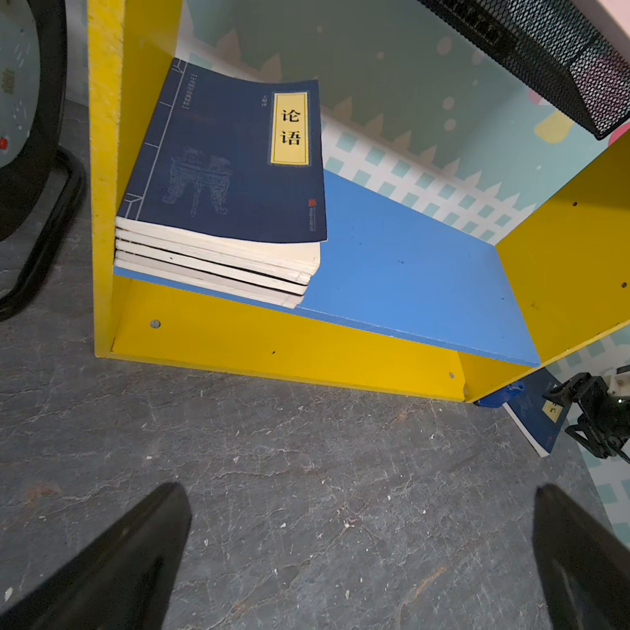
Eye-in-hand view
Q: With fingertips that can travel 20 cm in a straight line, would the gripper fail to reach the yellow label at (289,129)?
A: yes
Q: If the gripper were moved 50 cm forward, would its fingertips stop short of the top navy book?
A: no
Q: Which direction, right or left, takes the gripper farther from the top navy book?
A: right
